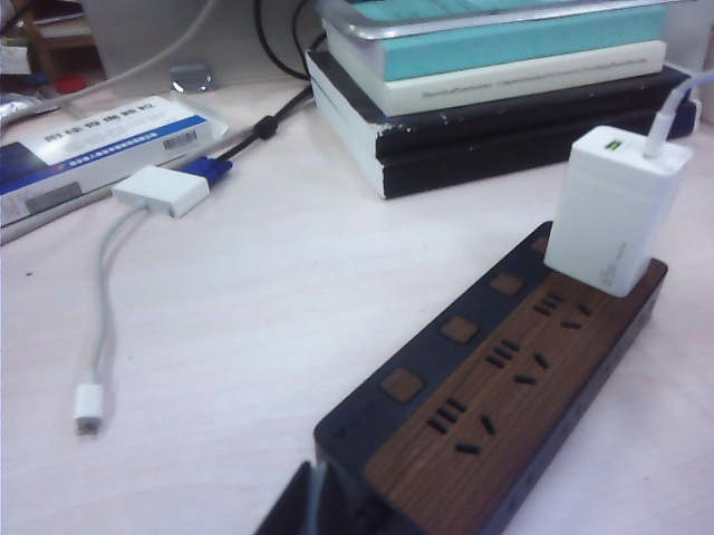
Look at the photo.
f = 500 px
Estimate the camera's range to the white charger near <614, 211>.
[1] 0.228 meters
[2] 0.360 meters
1
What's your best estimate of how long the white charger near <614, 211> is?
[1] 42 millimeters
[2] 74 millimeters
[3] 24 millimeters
2
